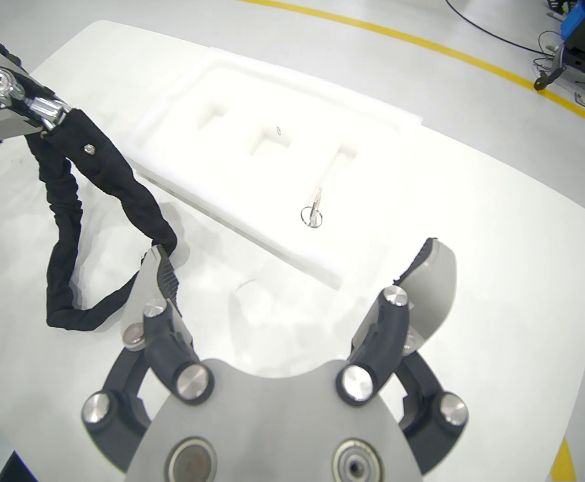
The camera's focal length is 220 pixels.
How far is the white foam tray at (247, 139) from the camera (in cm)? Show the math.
True size ~ 32.2 cm
Edges: (163, 95), (391, 209)
Size in the image = sqrt((391 - 163)**2 + (209 - 95)**2) = 255 px
Distance = focal length * true size / size in the image = 220 * 32.2 / 255 = 27.8 cm
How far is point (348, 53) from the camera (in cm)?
128.7
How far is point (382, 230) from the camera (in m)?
0.238
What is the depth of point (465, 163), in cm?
25.4
